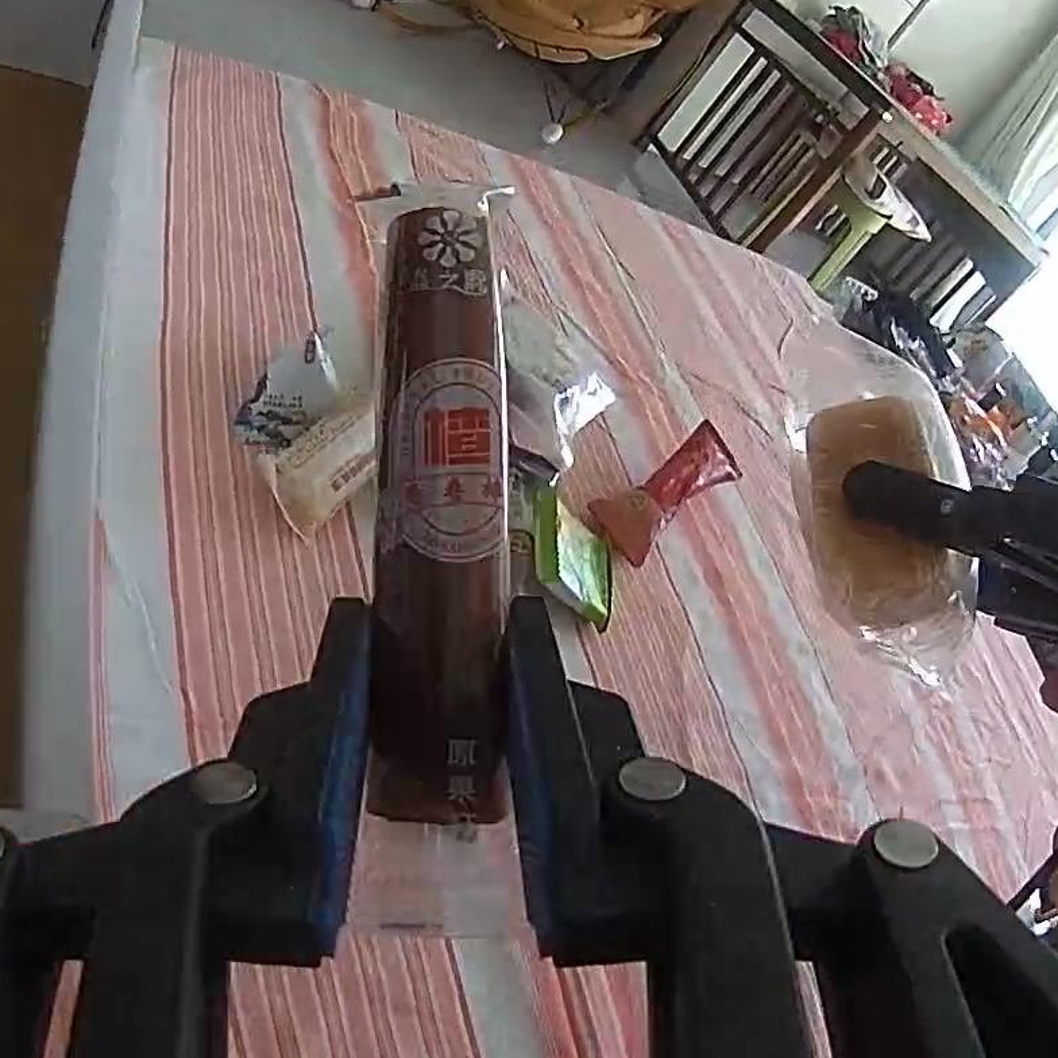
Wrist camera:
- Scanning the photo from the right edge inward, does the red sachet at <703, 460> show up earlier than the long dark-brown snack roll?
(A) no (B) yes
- B
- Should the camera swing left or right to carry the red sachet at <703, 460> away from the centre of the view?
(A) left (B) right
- A
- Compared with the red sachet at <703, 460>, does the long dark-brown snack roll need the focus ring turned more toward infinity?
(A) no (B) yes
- A
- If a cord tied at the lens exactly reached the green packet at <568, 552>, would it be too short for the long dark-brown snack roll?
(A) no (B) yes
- A
